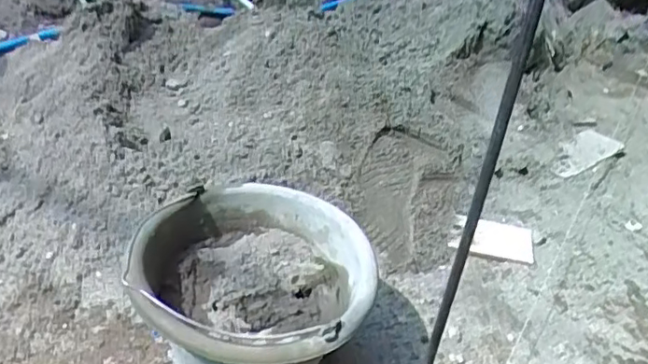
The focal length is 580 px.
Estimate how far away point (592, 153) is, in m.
1.231
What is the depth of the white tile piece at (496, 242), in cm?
97.1
